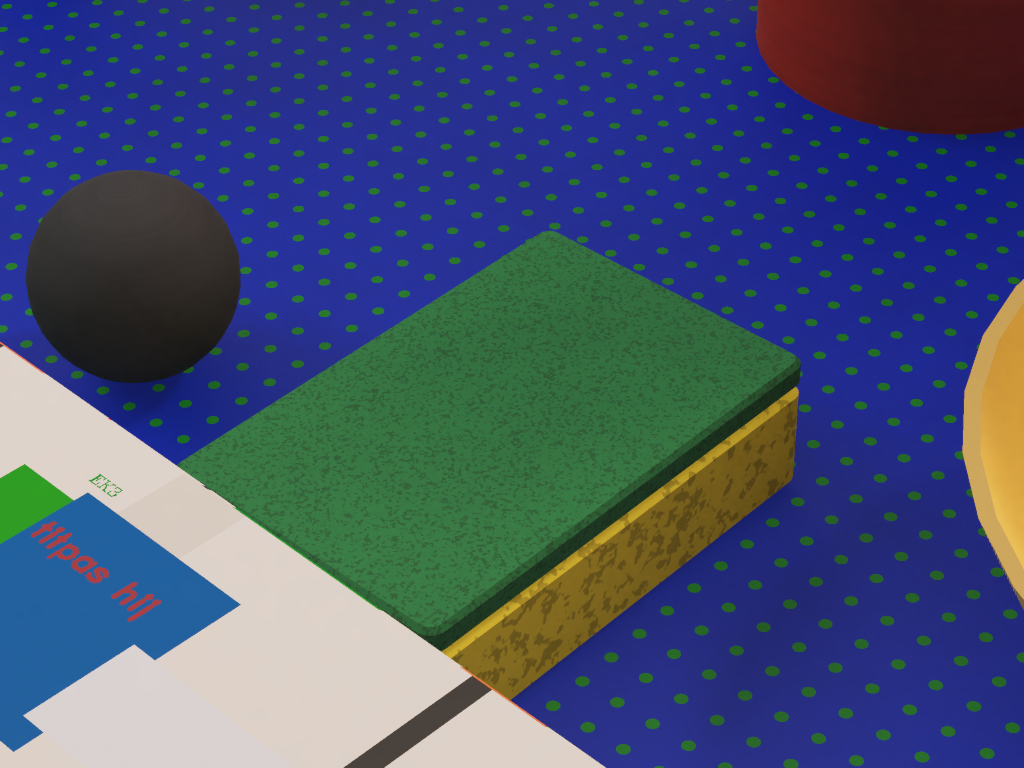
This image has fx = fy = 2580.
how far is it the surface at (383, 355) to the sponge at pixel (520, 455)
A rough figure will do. around 39 mm
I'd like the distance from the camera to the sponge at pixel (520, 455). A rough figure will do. around 463 mm
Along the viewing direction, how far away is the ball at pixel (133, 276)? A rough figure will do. around 502 mm
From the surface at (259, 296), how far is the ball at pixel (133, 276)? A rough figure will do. around 56 mm
